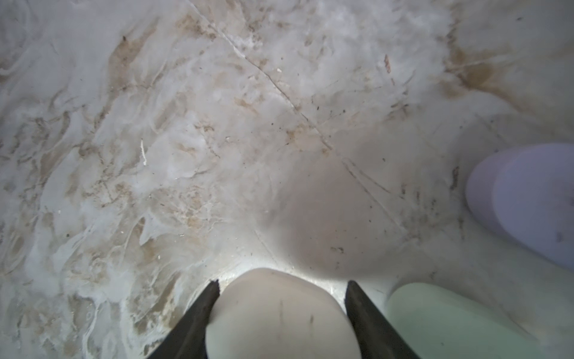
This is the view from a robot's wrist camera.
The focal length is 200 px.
**Question:** What's the camera's distance to point (319,81)? (in cm)
**Answer:** 12.1

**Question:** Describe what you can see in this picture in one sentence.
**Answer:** Dark gripper fingers are around a smooth off-white object above a marble-patterned surface, with a lavender object and a pale green object nearby.

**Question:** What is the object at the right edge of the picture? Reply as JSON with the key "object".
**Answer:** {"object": "smooth lavender object with rounded sides"}

**Question:** Can you see whether point (448,164) or the point at (280,320) is farther from the camera?
**Answer:** point (448,164)

**Question:** Which lies at a shorter distance from the camera: point (385,156) or the mint case at (450,320)?
**Answer:** mint case at (450,320)

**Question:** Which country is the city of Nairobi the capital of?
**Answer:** Nairobi is the capital of Kenya.

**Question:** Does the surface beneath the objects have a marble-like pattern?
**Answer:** Yes, it does.

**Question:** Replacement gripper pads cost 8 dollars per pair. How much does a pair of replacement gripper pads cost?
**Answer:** 8 dollars

